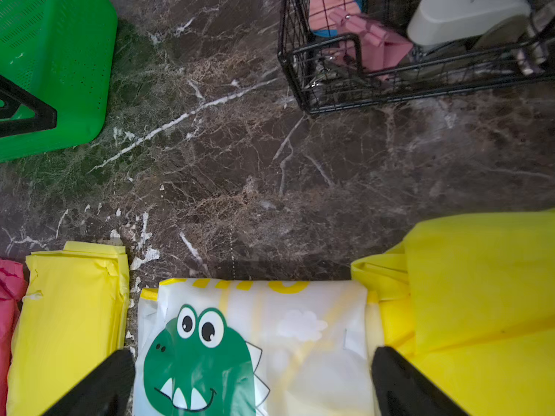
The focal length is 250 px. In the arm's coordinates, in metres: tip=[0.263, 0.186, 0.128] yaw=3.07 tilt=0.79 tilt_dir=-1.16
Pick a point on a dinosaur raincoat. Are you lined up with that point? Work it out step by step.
Dinosaur raincoat: pixel (299, 346)
Going straight down, the gripper lands at: (300, 329)
Offset right in the picture ≈ -0.001 m
Offset up in the picture ≈ -0.010 m
Picture right, in the arm's axes = (cos(yaw), sin(yaw)) = (cos(3.07), sin(3.07)) = (-0.997, 0.072)
Picture up, in the arm's axes = (-sin(yaw), cos(yaw)) = (-0.072, -0.997)
Move = offset right × picture right + offset up × picture up = -0.001 × (-0.997, 0.072) + (-0.010) × (-0.072, -0.997) = (0.002, 0.010) m
Goal = tip + move = (0.263, 0.186) + (0.002, 0.010) = (0.265, 0.196) m
Distance to move = √(0.002² + 0.010²) = 0.010 m
Lined up (within 0.02 m)? 0.010 < 0.02, so yes
